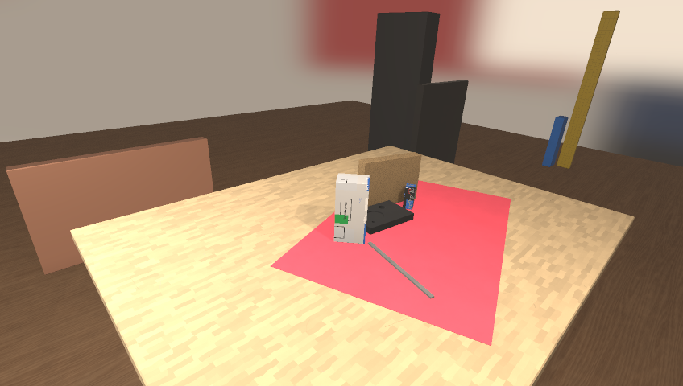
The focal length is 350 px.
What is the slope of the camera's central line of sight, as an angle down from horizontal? 24 degrees
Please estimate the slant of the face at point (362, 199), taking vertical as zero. 0 degrees
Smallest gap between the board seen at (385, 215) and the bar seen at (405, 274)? 3.5 cm
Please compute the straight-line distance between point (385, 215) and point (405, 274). 22.4 cm
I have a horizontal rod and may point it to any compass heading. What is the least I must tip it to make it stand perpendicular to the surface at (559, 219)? 90 degrees
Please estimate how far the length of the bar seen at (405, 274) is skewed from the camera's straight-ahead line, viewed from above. 30 degrees
